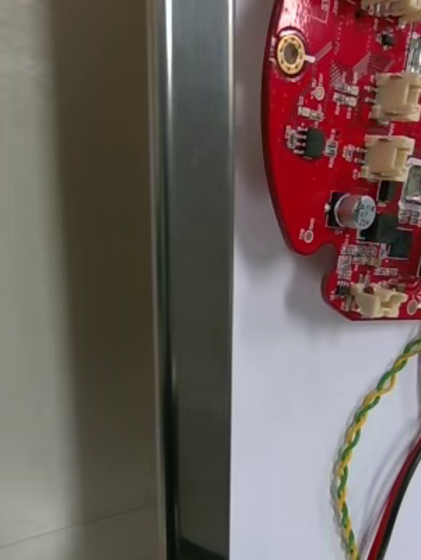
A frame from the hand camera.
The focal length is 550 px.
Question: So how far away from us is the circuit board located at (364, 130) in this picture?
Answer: About 12.8 cm from the camera.

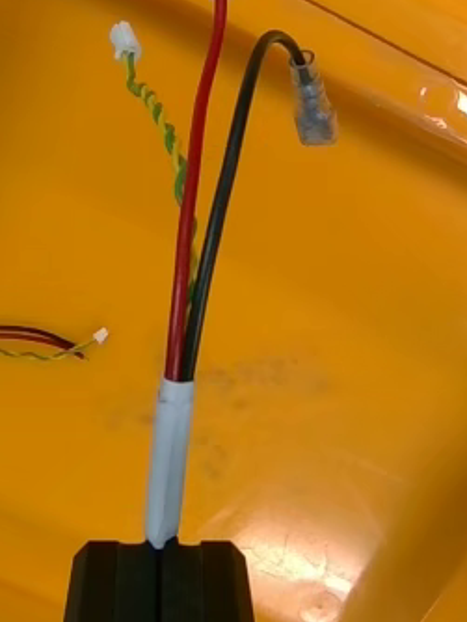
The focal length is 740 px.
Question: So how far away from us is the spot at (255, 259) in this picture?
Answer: About 30.0 cm from the camera.

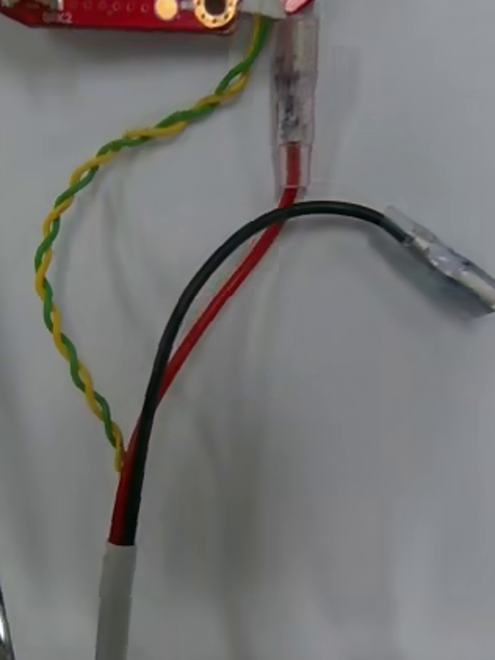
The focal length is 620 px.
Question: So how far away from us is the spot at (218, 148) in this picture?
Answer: About 10.1 cm from the camera.

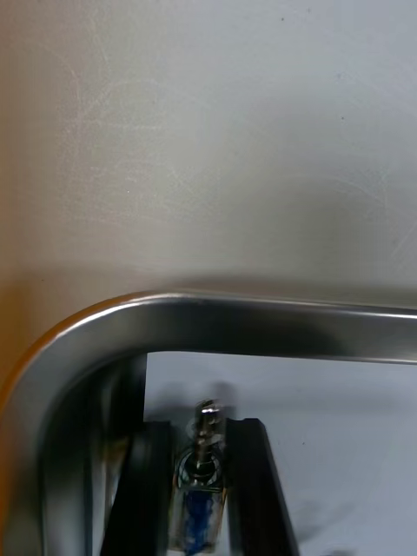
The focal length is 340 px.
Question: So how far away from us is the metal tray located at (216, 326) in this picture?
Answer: About 6.7 cm from the camera.

